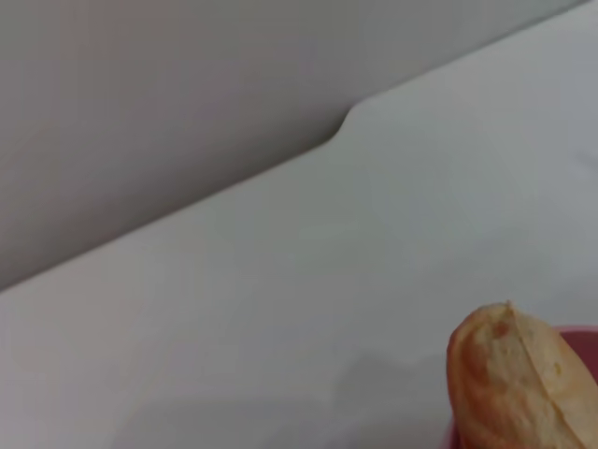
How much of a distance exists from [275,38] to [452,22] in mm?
181

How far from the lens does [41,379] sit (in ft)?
0.970

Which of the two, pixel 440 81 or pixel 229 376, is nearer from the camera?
pixel 229 376

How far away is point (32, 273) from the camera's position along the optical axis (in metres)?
0.365

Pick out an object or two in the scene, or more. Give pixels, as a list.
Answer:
- pink bowl [584,331]

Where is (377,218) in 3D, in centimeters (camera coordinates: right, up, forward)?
(5.7, 0.6, 37.8)

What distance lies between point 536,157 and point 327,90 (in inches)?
6.39

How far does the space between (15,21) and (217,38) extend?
11.0 cm

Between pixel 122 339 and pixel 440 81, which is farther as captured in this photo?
pixel 440 81

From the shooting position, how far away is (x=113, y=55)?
298 mm

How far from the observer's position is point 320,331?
0.320 meters

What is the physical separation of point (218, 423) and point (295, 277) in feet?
0.320

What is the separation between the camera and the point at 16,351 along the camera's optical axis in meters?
0.305

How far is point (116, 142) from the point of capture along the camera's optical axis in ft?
1.106

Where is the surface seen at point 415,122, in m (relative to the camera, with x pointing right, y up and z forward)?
(0.096, 0.082, 0.446)

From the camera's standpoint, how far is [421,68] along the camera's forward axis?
18.83 inches

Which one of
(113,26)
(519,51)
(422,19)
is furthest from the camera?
(519,51)

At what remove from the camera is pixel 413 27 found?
17.13 inches
